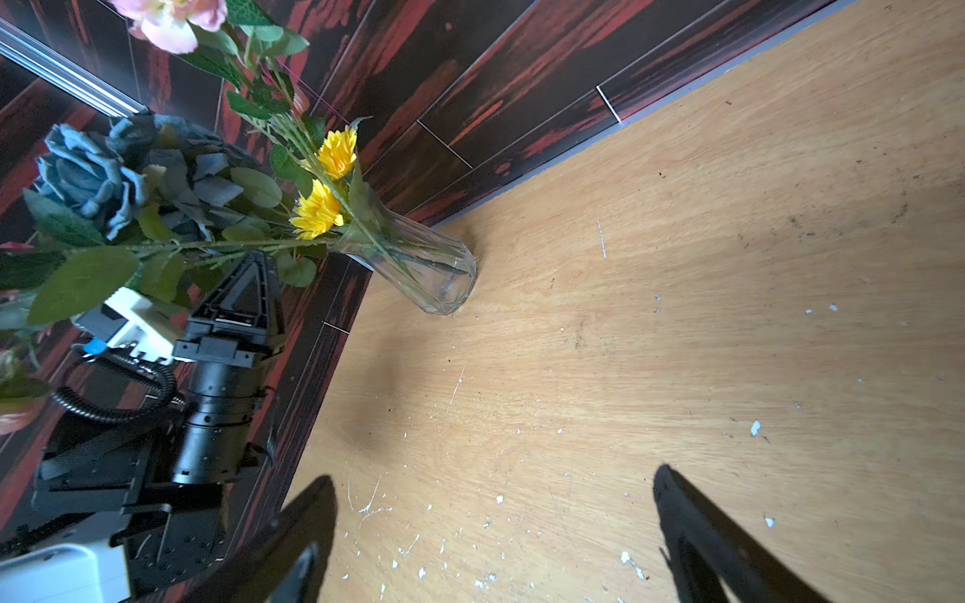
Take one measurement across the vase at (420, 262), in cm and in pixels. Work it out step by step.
True span ≈ 17.9 cm
Endpoints: (349, 219), (470, 293)
Span in pixels = sqrt((470 - 349)^2 + (293 - 219)^2) = 142 px
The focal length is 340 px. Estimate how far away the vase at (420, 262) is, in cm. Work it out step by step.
Distance = focal length * true span / span in pixels = 340 * 17.9 / 142 = 42.9 cm
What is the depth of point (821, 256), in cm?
21.4
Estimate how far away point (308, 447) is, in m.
0.655
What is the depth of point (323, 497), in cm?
9.0
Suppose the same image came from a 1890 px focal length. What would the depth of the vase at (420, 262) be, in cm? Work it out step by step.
Distance = focal length * true span / span in pixels = 1890 * 17.9 / 142 = 238.2 cm
